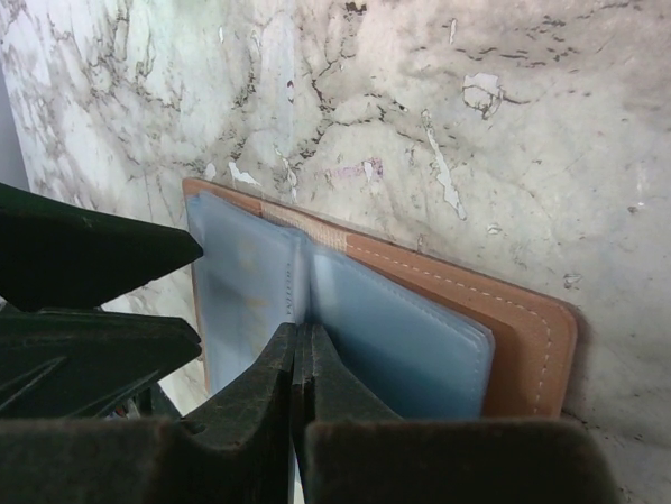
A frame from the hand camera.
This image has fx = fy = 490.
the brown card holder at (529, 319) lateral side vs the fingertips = Right.
